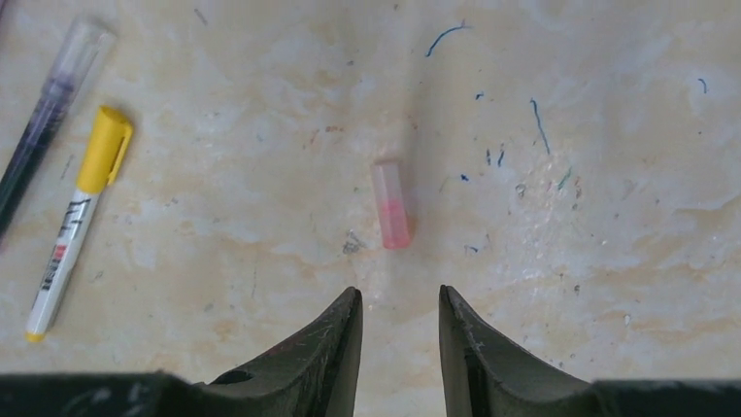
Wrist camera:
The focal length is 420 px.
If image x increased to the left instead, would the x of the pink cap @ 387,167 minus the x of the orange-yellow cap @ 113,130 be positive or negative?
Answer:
Negative
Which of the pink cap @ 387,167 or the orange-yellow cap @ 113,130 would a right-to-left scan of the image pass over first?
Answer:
The pink cap
